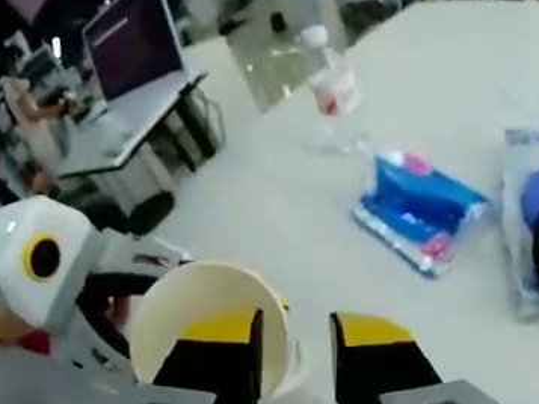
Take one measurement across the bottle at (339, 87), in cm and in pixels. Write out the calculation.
Real span ≈ 5.9 cm
Opposite edges: (312, 93), (357, 84)
Span in the image = √((357 - 312)² + (93 - 84)²) = 46 px
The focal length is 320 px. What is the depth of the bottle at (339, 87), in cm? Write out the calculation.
Depth = focal length · real span / span in the image = 320 · 5.9 / 46 = 41.0 cm
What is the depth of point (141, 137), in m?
0.486
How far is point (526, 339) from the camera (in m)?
0.171
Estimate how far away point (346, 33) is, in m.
2.854
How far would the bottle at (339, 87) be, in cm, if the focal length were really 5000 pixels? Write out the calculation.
Depth = focal length · real span / span in the image = 5000 · 5.9 / 46 = 641.3 cm
